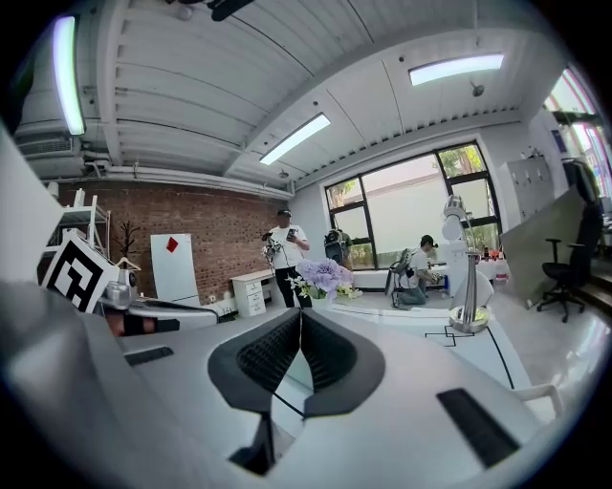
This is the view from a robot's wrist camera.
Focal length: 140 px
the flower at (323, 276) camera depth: 1 ft
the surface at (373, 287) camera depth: 9 ft
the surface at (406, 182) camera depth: 8 ft
